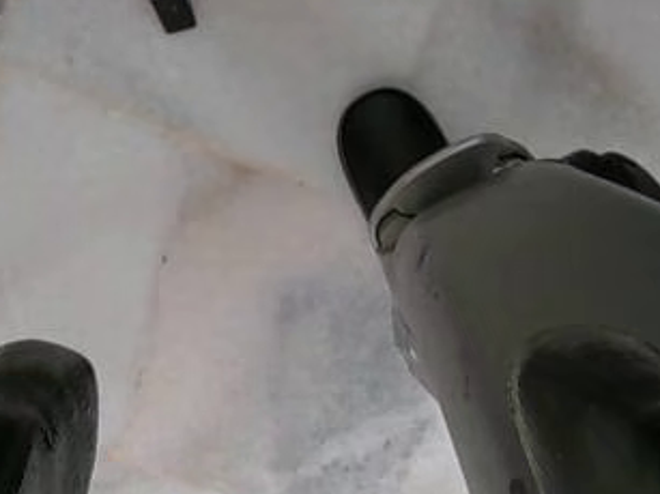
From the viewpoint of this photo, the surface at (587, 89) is 23.2 inches away.
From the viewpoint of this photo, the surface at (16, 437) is 2.7 inches away.
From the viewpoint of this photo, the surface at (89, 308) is 24.1 inches away.
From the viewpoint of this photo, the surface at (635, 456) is 3.0 inches away.
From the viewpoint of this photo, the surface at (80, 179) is 23.4 inches away.
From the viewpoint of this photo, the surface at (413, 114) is 22.8 inches away.
